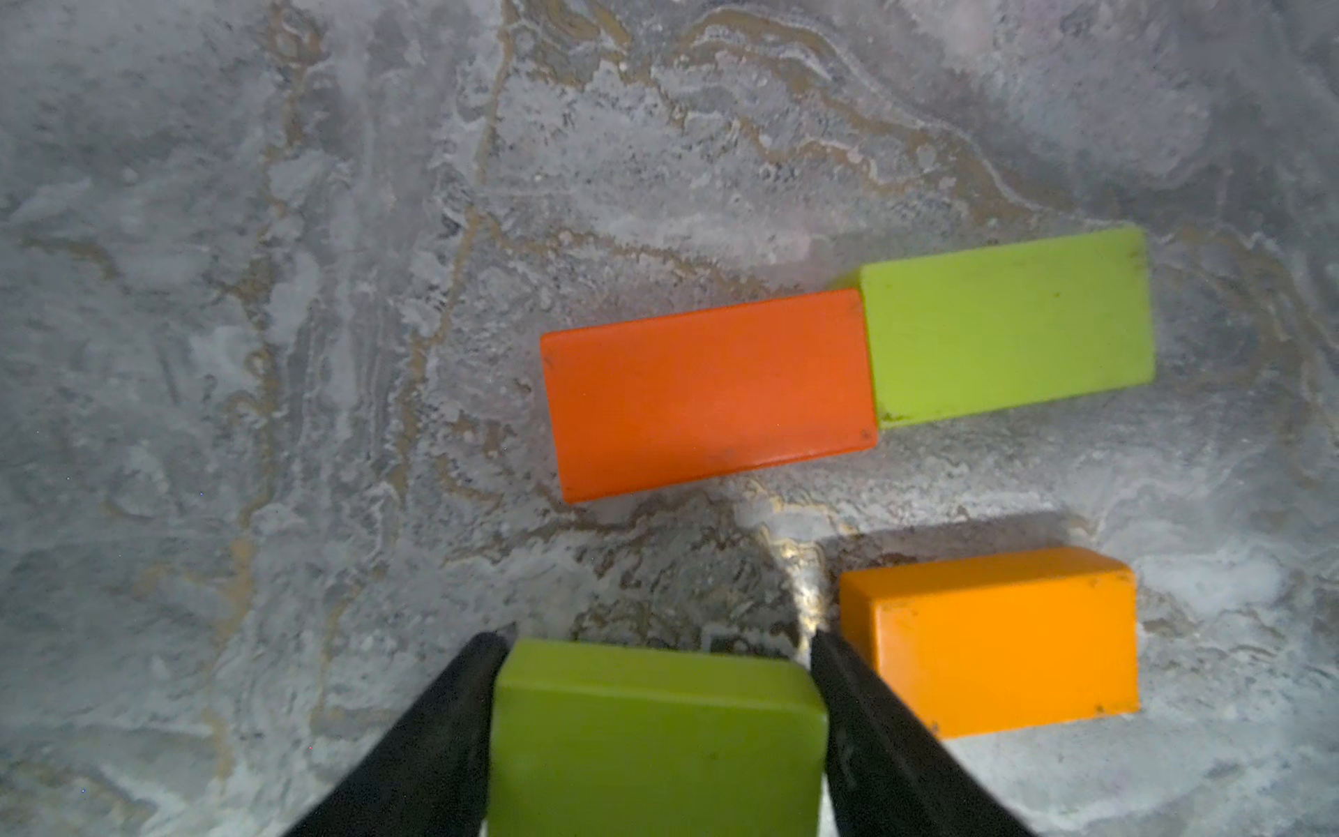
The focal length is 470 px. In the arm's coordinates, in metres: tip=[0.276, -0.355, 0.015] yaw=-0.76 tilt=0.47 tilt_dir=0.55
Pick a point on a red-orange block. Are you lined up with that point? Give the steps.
Red-orange block: at (707, 395)
Spot straight below the gripper: (660, 659)
Offset right in the picture ≈ 0.008 m
Offset up in the picture ≈ 0.051 m
Picture right, in the arm's axes = (cos(yaw), sin(yaw)) = (cos(-0.76), sin(-0.76)) = (0.725, -0.689)
Picture up, in the arm's axes = (-sin(yaw), cos(yaw)) = (0.689, 0.725)
Move = offset right · picture right + offset up · picture up = 0.008 · (0.725, -0.689) + 0.051 · (0.689, 0.725) = (0.041, 0.031) m
Target = tip + move = (0.276, -0.355) + (0.041, 0.031) = (0.317, -0.324) m
Length of the move = √(0.041² + 0.031²) = 0.051 m
Lined up (within 0.02 m)? 0.051 ≥ 0.02, so no
